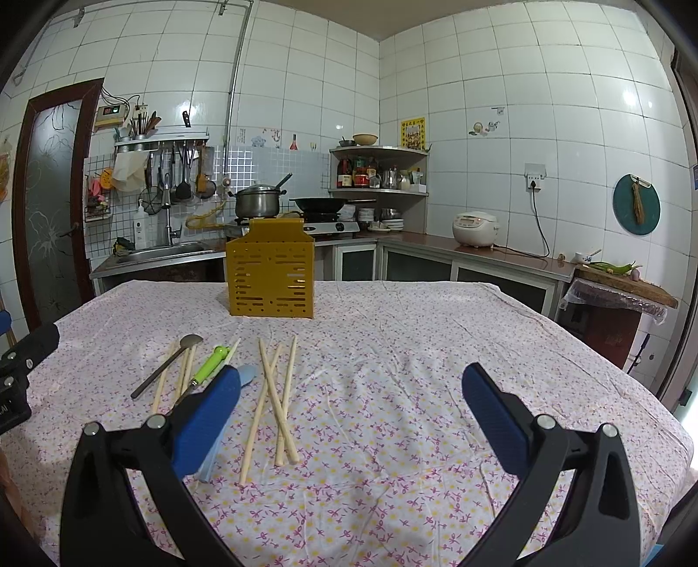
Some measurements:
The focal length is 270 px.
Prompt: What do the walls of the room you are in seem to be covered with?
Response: White ceramic tiles

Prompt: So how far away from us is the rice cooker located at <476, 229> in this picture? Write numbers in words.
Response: one hundred thirty-three centimetres

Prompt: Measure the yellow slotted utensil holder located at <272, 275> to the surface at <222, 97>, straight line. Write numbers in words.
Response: one hundred sixty-one centimetres

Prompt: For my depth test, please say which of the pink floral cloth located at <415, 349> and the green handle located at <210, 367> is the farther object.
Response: the pink floral cloth

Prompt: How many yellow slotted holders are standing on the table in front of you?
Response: There is one yellow slotted holder on the table.

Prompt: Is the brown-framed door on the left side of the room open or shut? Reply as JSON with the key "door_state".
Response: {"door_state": "shut"}

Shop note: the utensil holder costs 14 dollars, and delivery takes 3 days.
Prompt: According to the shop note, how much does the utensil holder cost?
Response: 14 dollars

